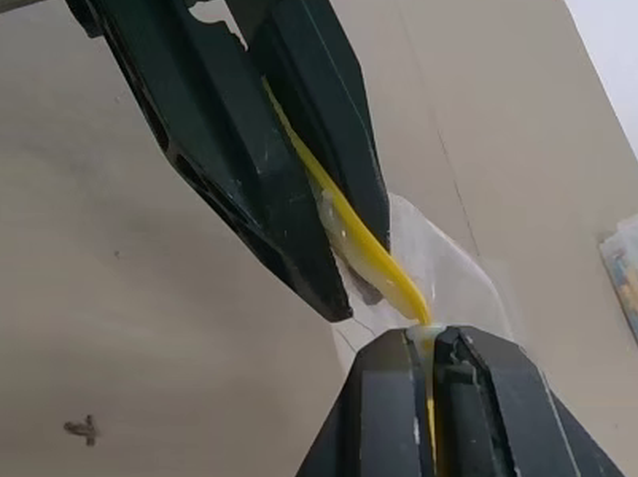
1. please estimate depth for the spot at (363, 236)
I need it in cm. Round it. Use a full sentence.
Along the camera's viewing axis, the spot at (363, 236) is 11 cm out.
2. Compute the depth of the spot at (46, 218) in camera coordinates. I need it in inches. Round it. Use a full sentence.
From the viewpoint of this photo, the spot at (46, 218) is 7 in away.
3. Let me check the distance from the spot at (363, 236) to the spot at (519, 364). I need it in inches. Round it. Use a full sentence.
A straight line from the spot at (363, 236) to the spot at (519, 364) would be 2 in long.
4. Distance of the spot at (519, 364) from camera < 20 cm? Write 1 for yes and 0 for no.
1
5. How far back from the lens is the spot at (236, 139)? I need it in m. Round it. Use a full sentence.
Seen from the camera, the spot at (236, 139) lies at a depth of 0.11 m.
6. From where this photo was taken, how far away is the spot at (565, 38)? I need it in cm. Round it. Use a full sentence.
From where the picture was taken, the spot at (565, 38) is about 70 cm away.
